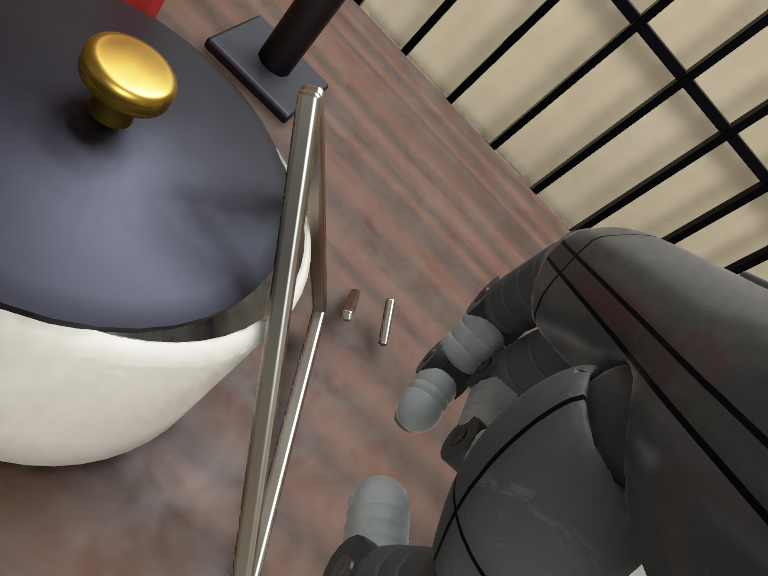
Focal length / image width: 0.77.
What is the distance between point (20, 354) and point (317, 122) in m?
0.142

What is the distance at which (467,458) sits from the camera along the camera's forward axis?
8.6 centimetres

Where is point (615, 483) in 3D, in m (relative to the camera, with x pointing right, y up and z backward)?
(0.027, -0.023, -0.070)

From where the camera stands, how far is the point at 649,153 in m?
1.829

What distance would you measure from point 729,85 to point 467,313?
186.1cm

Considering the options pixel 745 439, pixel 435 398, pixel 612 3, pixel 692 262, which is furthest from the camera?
pixel 612 3

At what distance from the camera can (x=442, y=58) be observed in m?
1.867

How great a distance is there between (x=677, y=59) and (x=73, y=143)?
1706 millimetres

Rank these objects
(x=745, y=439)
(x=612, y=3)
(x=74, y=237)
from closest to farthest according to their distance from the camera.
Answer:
(x=745, y=439) < (x=74, y=237) < (x=612, y=3)

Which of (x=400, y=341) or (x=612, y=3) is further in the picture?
(x=612, y=3)

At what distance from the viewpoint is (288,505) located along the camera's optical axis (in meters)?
0.376

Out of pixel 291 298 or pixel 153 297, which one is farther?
pixel 291 298

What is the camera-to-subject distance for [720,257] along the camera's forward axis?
194.3cm

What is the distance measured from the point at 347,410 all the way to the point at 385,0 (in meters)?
1.686

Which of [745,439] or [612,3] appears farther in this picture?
[612,3]

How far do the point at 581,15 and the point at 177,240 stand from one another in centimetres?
173.6

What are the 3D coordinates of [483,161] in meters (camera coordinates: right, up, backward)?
(0.136, 0.172, -0.813)

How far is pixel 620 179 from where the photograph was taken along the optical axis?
6.244ft

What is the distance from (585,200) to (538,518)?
204.0cm

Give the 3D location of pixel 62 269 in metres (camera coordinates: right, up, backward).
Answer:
(-0.113, 0.006, -0.209)

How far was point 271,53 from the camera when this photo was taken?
0.561 meters

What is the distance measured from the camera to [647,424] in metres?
0.064

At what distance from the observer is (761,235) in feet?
6.104
